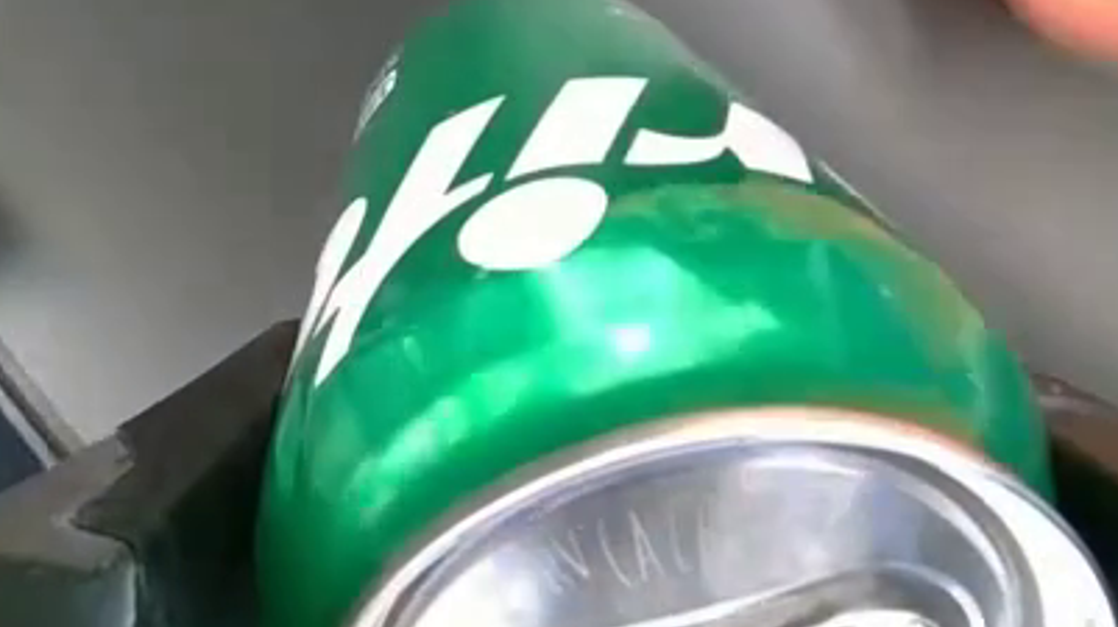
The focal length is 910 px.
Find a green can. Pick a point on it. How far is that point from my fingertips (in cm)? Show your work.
Where the fingertips would meet: pixel (595, 365), depth ≈ 10.9 cm
Green can: pixel (648, 405), depth ≈ 6.8 cm
Forward = object depth − fingertip depth = 6.8 − 10.9 = -4.1 cm
Right of the fingertips ≈ 0.0 cm
Down from the fingertips ≈ -0.4 cm
Straight-line distance = √(forward² + right² + down²) = √((-4.1)² + 0.0² + (-0.4)²) = 4.1 cm
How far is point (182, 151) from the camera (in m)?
0.324
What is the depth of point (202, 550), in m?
0.073
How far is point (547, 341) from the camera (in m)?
0.071
